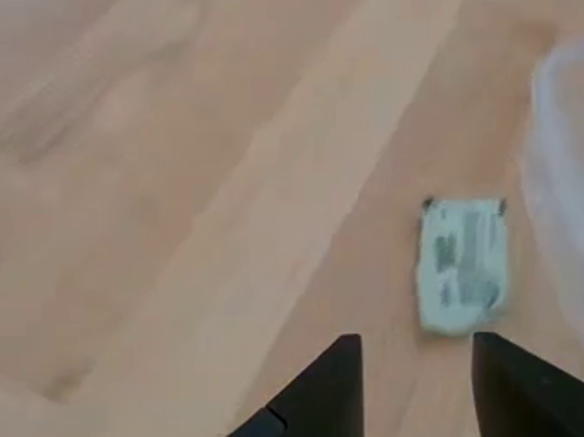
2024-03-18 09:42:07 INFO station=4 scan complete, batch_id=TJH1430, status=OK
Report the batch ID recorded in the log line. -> TJH1430
What's the range from the camera to point (529, 300)? I need it in centimeters. Leave out the unit. -> 18.8
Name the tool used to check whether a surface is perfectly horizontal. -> A spirit level
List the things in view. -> A wooden surface, a small pale green item with darker markings, a whitish translucent object at the right edge, and two dark gripper fingers.
distance camera the packet near (462, 265)
I need it in centimeters. Leave out the unit. -> 19.5
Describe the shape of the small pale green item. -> It is roughly rectangular, taller than it is wide.
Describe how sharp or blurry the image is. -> Blurry and low resolution
dist point (455, 174) to the packet near (462, 265)? I need it in centimeters. Leave out the unit. -> 4.2
